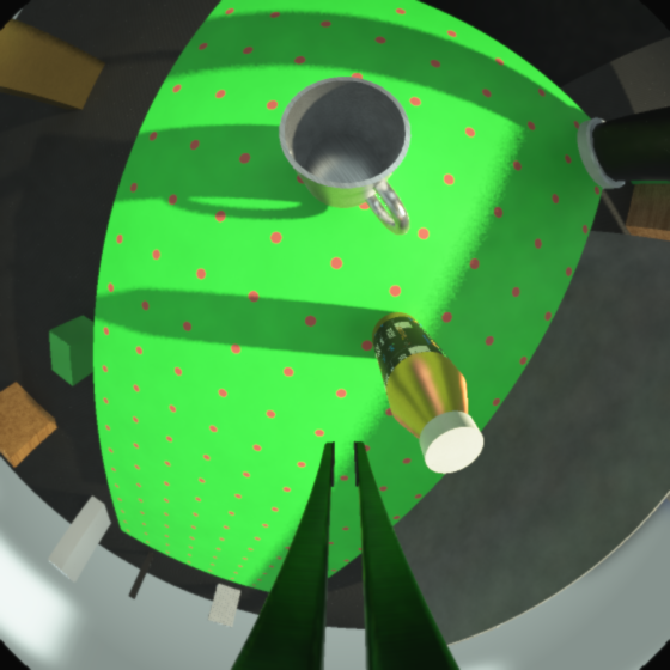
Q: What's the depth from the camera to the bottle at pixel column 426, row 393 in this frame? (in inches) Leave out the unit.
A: 5.6
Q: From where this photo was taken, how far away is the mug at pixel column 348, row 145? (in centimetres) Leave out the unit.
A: 20.6
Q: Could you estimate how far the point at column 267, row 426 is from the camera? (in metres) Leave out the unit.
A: 0.308
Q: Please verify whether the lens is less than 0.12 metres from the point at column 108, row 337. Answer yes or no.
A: No.
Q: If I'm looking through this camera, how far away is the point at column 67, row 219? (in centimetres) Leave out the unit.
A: 83.5
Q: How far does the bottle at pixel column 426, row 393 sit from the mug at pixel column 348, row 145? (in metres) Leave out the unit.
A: 0.209
